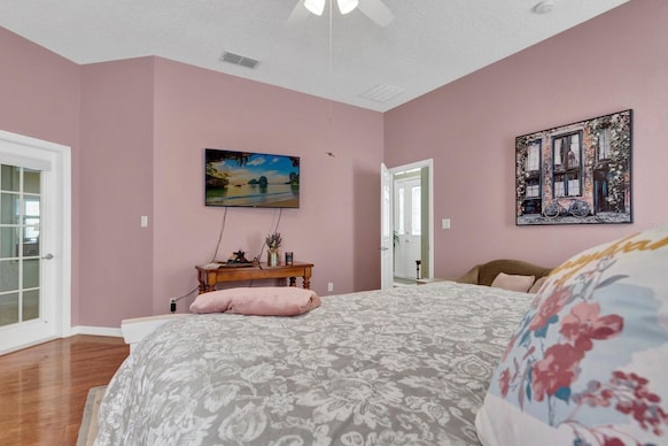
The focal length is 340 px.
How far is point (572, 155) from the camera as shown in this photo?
2921mm

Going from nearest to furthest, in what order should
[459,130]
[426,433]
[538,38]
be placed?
[426,433] < [538,38] < [459,130]

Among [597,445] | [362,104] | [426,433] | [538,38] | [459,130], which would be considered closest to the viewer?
[597,445]

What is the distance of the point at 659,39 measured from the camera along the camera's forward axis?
2490 millimetres

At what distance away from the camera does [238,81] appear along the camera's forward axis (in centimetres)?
392

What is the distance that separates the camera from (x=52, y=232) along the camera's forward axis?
338cm

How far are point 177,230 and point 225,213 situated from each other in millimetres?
541

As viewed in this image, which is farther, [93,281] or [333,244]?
[333,244]

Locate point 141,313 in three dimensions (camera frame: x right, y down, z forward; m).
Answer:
(-1.97, 0.92, 3.41)

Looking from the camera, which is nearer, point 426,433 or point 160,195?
point 426,433

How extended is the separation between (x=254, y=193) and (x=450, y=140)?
236 cm

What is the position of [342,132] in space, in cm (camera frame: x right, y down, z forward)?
(11, -123, 467)

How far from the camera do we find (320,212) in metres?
4.45

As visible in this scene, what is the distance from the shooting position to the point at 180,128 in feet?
11.7

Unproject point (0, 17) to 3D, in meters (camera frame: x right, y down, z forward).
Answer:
(-2.79, -1.71, 2.78)

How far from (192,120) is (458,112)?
2966 mm

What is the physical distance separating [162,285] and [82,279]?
932 millimetres

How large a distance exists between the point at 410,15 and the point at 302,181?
7.10 feet

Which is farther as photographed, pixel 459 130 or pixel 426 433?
pixel 459 130

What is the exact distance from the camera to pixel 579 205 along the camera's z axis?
286 cm

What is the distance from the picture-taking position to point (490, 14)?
110 inches

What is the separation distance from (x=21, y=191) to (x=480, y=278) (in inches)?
179

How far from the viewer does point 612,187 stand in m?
2.67
